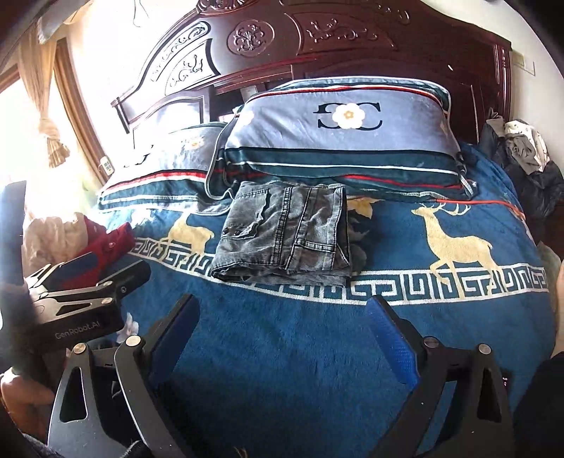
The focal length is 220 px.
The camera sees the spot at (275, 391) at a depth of 22 centimetres.
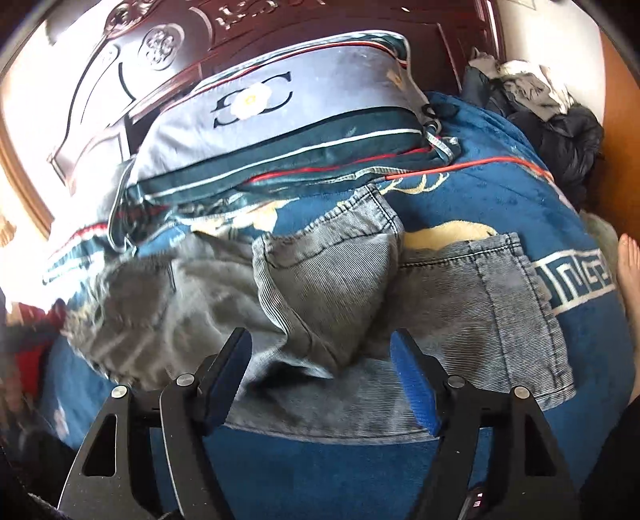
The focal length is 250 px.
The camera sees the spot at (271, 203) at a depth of 35 centimetres.
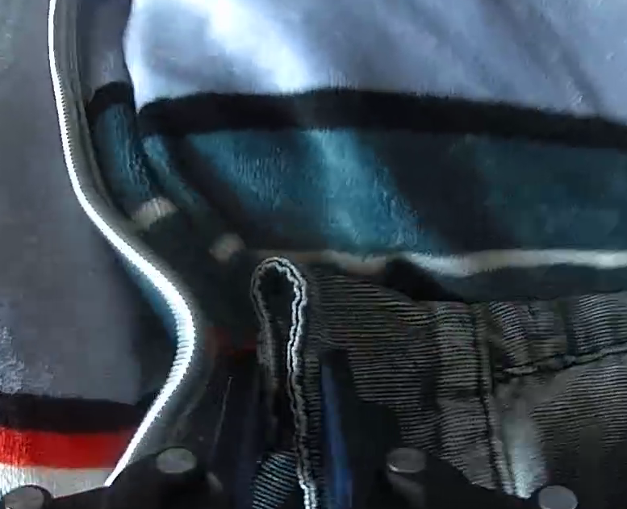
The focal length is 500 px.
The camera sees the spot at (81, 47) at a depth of 14 centimetres.
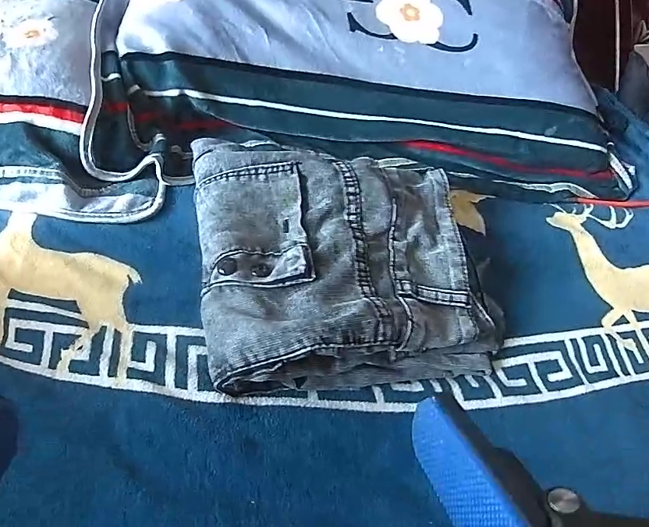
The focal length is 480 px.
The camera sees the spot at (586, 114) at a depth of 54 centimetres.
